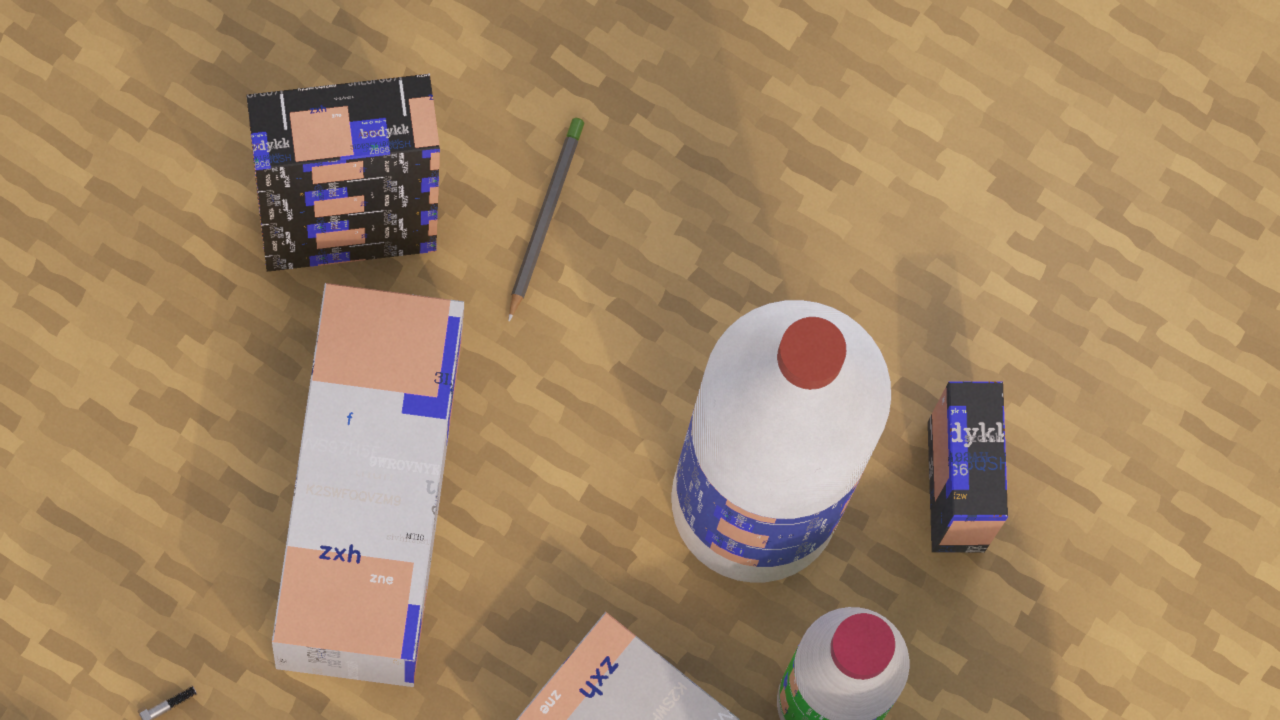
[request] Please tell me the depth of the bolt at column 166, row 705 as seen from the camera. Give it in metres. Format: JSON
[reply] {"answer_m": 2.14}
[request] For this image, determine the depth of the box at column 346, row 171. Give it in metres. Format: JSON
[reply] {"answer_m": 2.05}
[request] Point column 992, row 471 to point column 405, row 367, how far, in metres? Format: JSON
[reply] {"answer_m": 0.30}
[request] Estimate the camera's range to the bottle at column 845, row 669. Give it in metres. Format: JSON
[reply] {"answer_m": 2.01}
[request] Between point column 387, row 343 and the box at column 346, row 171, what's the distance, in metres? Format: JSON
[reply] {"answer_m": 0.11}
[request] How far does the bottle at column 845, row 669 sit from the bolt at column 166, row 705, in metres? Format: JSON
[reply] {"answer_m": 0.36}
